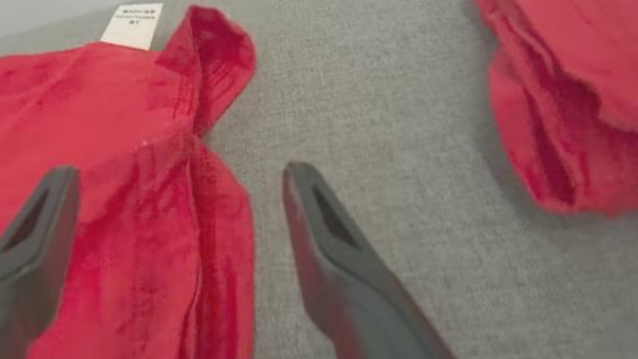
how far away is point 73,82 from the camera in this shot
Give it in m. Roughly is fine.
The camera is 0.23m from point 73,82.
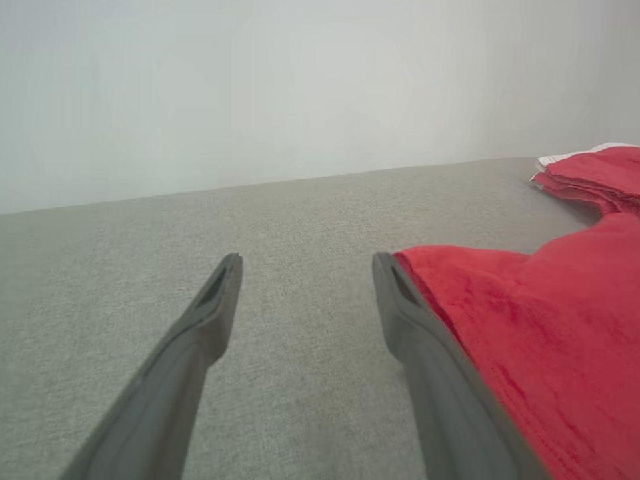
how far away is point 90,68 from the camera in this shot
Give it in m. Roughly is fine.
The camera is 0.43m from point 90,68.
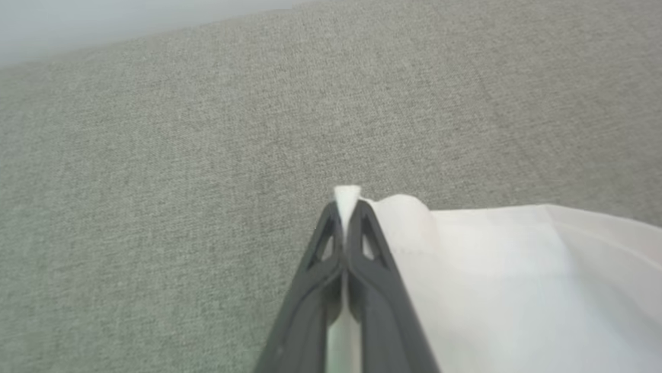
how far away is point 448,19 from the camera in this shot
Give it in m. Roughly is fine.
The camera is 0.19m from point 448,19.
